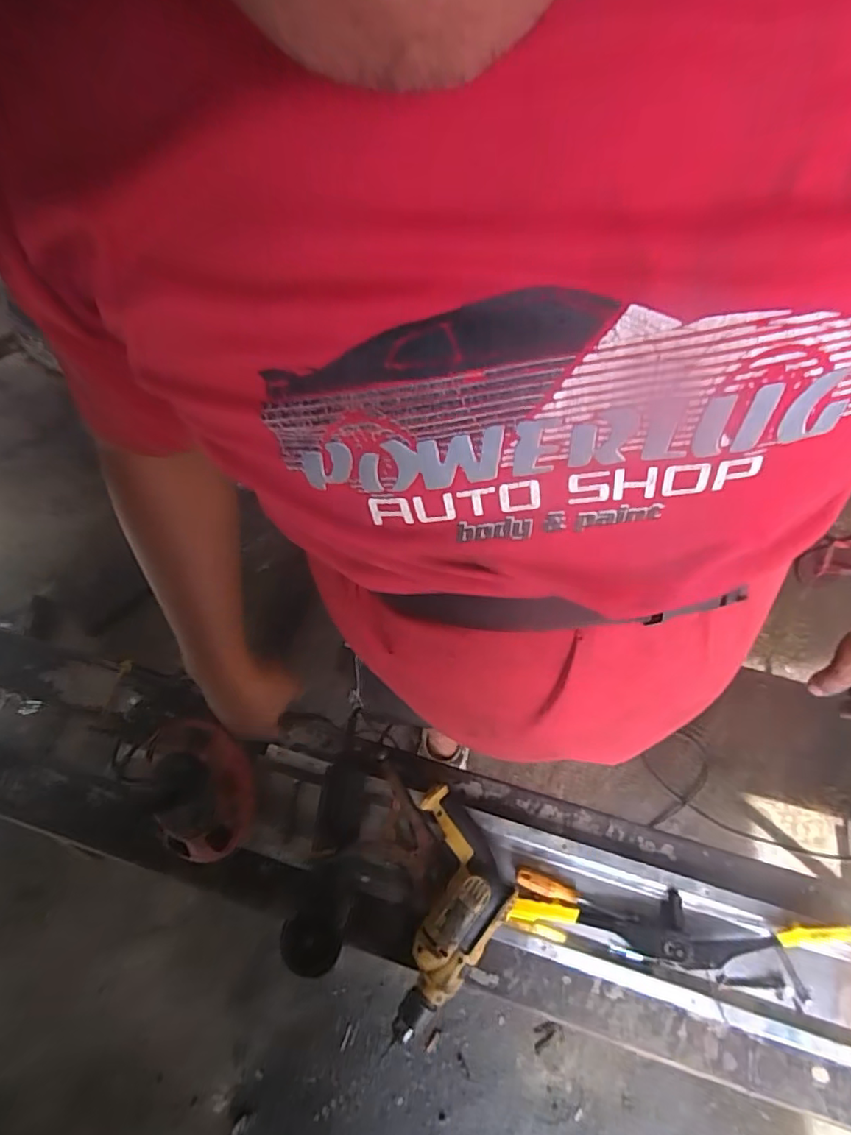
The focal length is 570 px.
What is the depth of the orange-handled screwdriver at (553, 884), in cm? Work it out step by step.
Edges: (515, 877), (584, 902)
Real size across the line of sight ~ 10.2 cm
Size in the image = sqrt((584 - 515)**2 + (902 - 877)**2) = 73 px
Depth = focal length * real size / size in the image = 570 * 10.2 / 73 = 79.6 cm
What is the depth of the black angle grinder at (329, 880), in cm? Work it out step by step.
Edges: (359, 768), (301, 976)
Real size across the line of sight ~ 31.0 cm
Size in the image = sqrt((359 - 301)**2 + (976 - 768)**2) = 216 px
Depth = focal length * real size / size in the image = 570 * 31.0 / 216 = 81.8 cm
